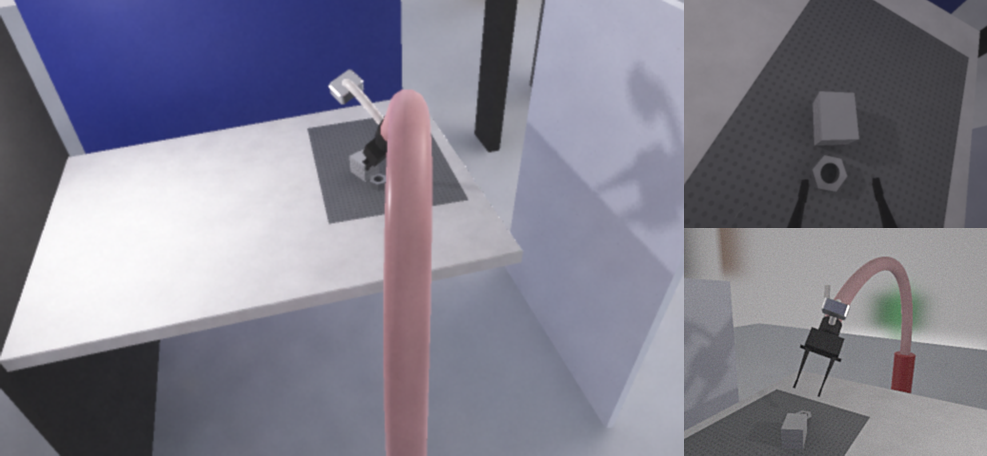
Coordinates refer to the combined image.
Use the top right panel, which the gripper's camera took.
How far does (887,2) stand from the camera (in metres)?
0.33

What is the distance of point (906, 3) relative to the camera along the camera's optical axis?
13.33 inches

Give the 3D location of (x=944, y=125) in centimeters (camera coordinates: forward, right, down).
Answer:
(28.9, 15.6, 1.5)

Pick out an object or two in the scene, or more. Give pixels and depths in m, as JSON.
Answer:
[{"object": "block", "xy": [835, 119], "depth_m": 0.202}, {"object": "nut", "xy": [837, 174], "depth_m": 0.216}]

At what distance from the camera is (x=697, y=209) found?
184 millimetres

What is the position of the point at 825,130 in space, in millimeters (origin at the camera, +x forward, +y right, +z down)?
(196, -10, 16)

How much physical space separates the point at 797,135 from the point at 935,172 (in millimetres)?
182

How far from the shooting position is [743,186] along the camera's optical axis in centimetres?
19.9

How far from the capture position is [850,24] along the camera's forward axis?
291 mm

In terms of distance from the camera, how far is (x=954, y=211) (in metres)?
0.26

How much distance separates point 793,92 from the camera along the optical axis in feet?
0.78

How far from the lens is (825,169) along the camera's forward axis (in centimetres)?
22.5

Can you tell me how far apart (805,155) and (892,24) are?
0.796 ft
